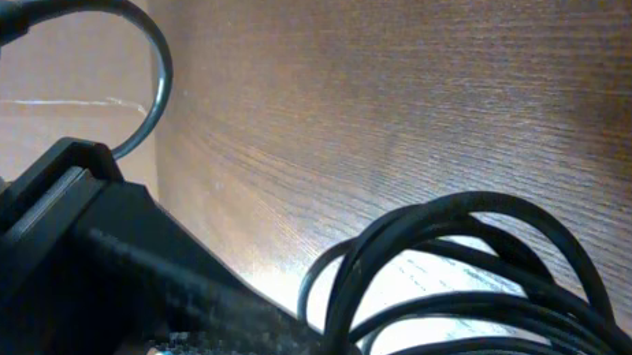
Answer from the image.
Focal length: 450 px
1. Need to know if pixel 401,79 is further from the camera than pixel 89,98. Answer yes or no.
No.
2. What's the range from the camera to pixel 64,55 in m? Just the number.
0.713
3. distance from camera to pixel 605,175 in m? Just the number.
0.115
